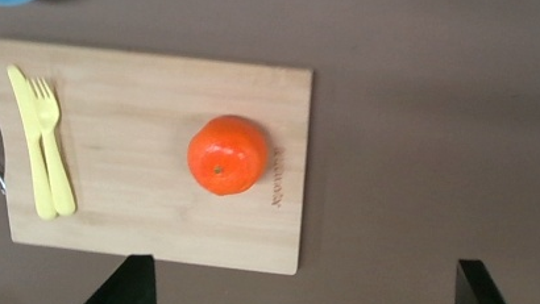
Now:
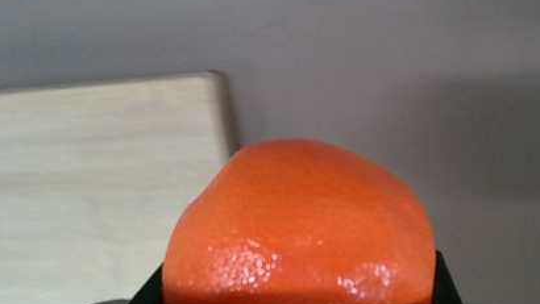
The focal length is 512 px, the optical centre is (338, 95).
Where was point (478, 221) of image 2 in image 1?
[446, 181]
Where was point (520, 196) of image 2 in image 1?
[473, 170]
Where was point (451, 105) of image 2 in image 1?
[446, 113]
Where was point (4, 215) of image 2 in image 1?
[139, 135]
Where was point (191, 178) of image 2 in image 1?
[281, 130]
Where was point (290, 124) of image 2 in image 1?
[349, 107]
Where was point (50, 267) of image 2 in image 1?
[163, 174]
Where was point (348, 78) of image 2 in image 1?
[391, 87]
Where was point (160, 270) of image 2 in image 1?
on the gripper
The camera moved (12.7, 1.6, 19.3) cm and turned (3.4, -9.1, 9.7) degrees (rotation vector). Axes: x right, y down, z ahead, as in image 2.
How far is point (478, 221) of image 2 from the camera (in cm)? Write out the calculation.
In image 1: (446, 181)
Lens distortion: small
With the camera's turn undone = (446, 181) rotated by (-3.4, 9.1, -9.7) degrees = (553, 190)
Parallax in x = 553 - 478 = 75 px
Pixels from centre = 553 - 338 = 215 px
Depth = (focal length * move right - pixels from centre * move ahead) / parallax = (512 * 12.7 - 215 * 19.3) / 75 = (6502.4 - 4149.5) / 75 = 2352.9 / 75 = 31.4 cm
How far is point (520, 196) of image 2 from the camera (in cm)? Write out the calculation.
In image 1: (473, 170)
Lens distortion: small
With the camera's turn undone = (473, 170) rotated by (-3.4, 9.1, -9.7) degrees = (580, 174)
Parallax in x = 580 - 520 = 60 px
Pixels from centre = 580 - 338 = 242 px
Depth = (focal length * move right - pixels from centre * move ahead) / parallax = (512 * 12.7 - 242 * 19.3) / 60 = (6502.4 - 4670.6) / 60 = 1831.8 / 60 = 30.5 cm
